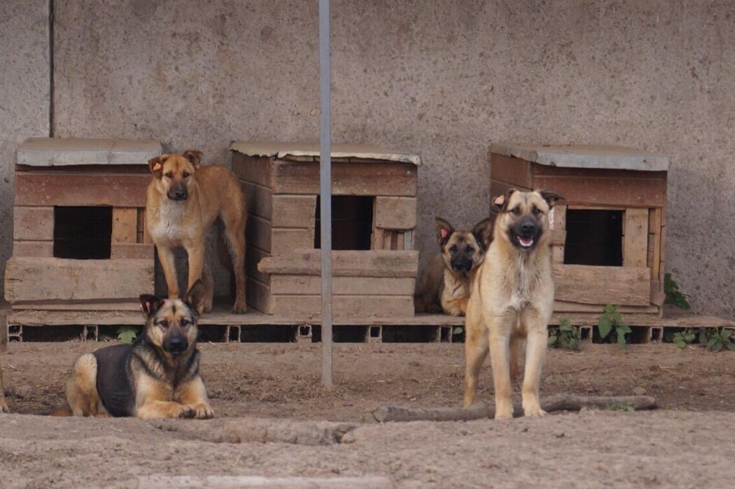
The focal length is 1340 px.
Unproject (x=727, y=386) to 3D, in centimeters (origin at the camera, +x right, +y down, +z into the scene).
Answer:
(231, 91, 886)

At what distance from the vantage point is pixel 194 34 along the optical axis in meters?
10.8

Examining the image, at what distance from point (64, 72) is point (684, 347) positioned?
17.2ft

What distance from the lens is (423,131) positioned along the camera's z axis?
1116 cm

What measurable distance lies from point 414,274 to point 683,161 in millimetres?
2922

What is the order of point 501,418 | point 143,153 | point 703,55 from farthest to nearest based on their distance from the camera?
point 703,55 → point 143,153 → point 501,418

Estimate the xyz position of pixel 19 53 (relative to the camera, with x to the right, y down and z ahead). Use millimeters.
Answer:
(-2793, -1531, 10587)

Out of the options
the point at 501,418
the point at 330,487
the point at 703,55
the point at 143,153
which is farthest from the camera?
the point at 703,55

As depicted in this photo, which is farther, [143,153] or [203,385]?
[143,153]

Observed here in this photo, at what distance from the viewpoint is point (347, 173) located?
9.71 meters

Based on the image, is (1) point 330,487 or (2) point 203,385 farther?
(2) point 203,385

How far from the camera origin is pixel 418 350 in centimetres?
978

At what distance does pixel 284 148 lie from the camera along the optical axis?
394 inches

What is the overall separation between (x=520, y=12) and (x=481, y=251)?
273 centimetres

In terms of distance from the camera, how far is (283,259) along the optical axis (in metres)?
9.74

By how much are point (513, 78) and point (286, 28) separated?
6.31ft

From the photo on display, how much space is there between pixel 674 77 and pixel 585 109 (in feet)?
2.60

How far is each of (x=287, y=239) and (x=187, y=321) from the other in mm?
2756

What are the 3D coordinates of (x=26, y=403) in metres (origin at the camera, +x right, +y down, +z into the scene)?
(-2.03, 0.95, 7.92)

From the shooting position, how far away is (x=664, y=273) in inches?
421

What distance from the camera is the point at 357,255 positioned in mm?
9757

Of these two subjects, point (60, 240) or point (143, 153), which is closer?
point (143, 153)

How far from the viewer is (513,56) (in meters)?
11.2
